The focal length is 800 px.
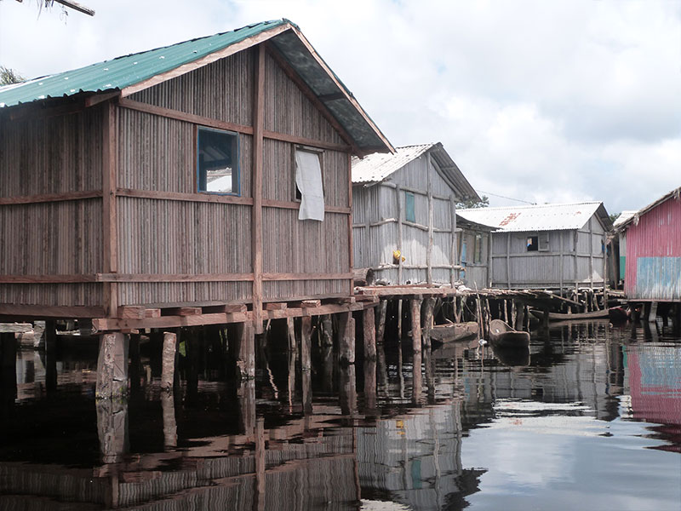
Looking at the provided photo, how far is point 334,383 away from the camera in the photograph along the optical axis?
16.3 m

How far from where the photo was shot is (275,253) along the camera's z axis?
1571cm

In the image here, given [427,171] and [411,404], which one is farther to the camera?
[427,171]

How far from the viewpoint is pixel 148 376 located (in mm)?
17547

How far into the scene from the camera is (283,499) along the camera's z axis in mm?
7473

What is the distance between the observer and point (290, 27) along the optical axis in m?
15.0

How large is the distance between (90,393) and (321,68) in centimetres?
764

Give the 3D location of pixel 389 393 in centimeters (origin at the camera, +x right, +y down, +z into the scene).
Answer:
(91, 256, 1480)

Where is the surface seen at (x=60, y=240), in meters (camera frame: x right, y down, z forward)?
(-4.59, -0.24, 13.10)

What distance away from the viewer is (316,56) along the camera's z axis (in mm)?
15562

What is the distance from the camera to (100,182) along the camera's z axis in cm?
1262

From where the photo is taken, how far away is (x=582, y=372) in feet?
59.4

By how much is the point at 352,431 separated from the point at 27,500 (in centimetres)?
469

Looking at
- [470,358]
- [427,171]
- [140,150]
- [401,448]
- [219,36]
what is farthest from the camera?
[427,171]

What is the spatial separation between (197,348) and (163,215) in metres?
8.12

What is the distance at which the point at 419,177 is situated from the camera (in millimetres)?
26781

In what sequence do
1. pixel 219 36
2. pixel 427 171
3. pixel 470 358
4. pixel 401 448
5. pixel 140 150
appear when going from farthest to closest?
pixel 427 171, pixel 470 358, pixel 219 36, pixel 140 150, pixel 401 448

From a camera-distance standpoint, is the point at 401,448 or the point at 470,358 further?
the point at 470,358

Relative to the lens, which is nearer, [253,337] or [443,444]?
[443,444]

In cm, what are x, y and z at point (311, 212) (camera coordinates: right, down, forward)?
(-60, -88, 1645)

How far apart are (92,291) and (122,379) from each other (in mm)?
1469

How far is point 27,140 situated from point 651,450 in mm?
10837

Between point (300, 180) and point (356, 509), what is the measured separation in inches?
391
